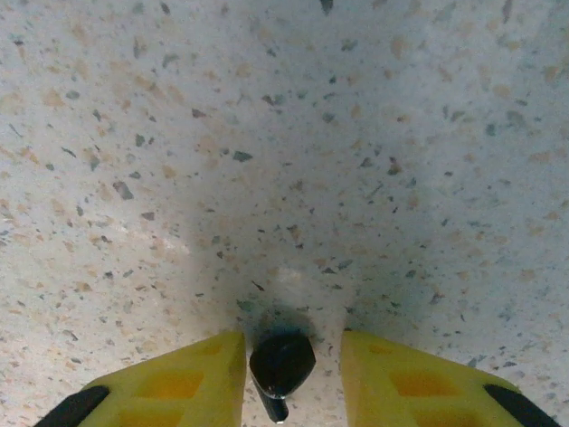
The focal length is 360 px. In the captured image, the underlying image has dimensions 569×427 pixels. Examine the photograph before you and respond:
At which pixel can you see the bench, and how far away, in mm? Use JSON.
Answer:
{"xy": [269, 131], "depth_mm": 70}

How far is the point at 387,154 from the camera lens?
0.228 feet

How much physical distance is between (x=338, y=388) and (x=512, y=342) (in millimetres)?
48

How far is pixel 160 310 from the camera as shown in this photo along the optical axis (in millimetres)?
93

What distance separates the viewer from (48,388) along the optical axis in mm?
113

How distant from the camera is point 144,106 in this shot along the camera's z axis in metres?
0.069

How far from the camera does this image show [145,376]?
0.220 feet

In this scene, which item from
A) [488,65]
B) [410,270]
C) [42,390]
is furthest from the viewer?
[42,390]

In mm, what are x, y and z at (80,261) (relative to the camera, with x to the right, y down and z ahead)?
(-51, 12, 88)

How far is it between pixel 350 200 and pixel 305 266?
0.064 feet

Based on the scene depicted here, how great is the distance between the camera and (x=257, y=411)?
10.9 centimetres

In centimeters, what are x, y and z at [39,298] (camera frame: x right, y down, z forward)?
(-6.6, 2.3, 9.5)

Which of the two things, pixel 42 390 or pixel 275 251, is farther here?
pixel 42 390

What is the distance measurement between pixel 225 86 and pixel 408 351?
66 mm

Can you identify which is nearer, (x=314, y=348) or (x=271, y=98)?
(x=271, y=98)

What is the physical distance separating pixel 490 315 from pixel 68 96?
0.348 feet

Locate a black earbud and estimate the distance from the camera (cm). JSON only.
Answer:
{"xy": [281, 361], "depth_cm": 8.7}

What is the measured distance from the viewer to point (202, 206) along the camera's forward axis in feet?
0.257

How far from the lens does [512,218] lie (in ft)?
0.241
